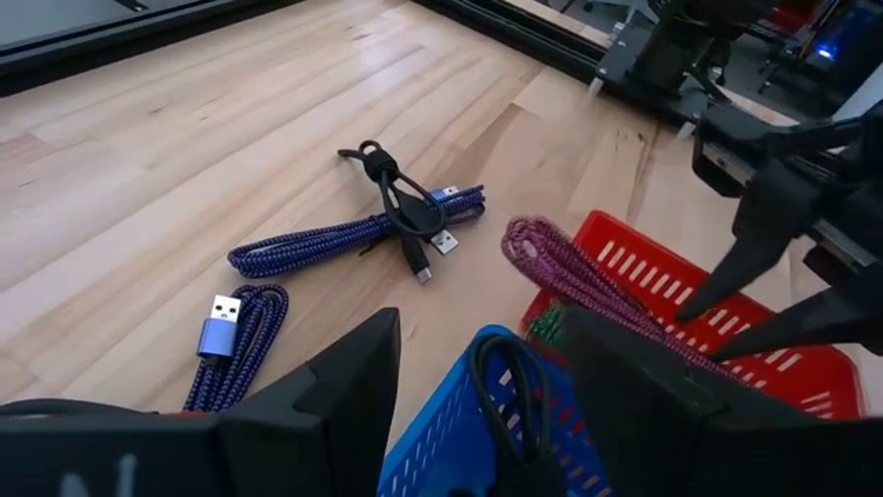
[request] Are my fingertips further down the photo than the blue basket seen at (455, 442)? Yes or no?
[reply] No
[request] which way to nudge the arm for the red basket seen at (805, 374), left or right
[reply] Right
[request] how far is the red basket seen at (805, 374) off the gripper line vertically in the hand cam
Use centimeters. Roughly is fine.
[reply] 8 centimetres down
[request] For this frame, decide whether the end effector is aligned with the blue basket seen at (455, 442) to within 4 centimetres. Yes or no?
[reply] No
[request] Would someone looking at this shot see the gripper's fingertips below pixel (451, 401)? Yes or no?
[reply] No
